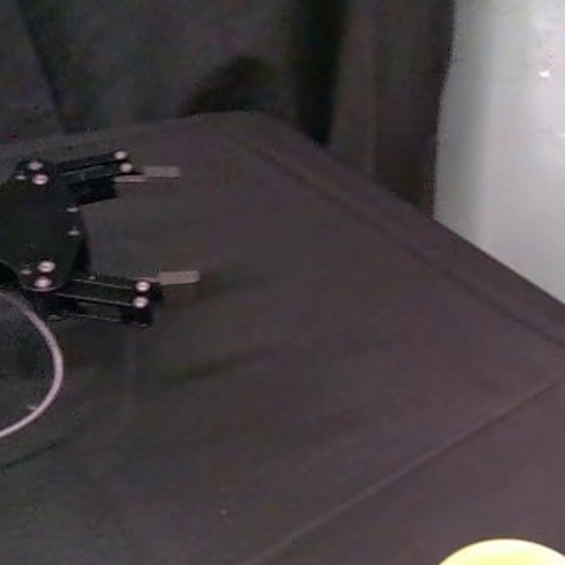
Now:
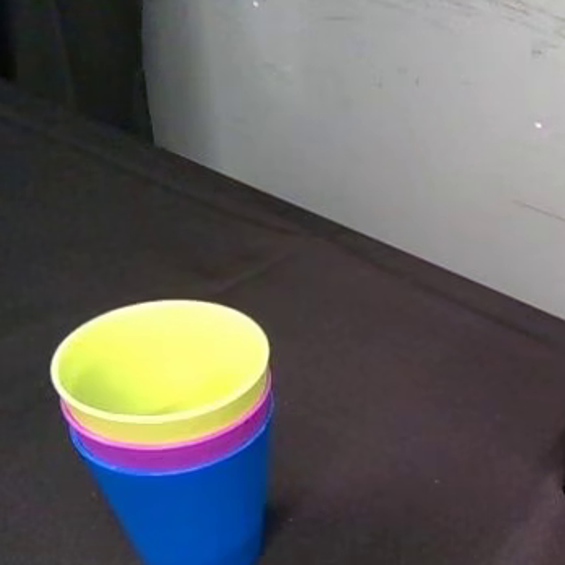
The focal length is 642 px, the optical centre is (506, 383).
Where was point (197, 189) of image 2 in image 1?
[482, 283]
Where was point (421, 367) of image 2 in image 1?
out of view
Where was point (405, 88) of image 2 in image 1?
out of view
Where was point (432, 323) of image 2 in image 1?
out of view
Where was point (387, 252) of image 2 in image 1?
out of view
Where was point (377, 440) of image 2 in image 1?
out of view
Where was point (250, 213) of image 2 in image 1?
[530, 317]
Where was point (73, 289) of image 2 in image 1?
[376, 398]
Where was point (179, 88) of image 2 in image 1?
[458, 141]
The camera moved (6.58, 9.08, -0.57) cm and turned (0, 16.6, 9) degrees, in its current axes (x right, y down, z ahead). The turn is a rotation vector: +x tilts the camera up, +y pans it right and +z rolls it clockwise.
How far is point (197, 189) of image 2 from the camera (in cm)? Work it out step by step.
Match in image 1: (482, 283)
Lens distortion: small
Without the rotation = (482, 283) rotated by (0, -16.6, -9) degrees = (272, 298)
Shift in y = 298 - 189 = 109 px
Pixels from centre = 298 - 383 = -85 px
Depth = (focal length × move down - pixels from centre × move ahead) / shift = (642 × 9.08 - (-85) × (-0.57)) / 109 = (5829.36 - 48.45) / 109 = 5780.91 / 109 = 53.0 cm
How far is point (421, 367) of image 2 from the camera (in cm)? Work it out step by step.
Match in image 1: out of view, so can't triangulate
Depth ≈ 39.1 cm
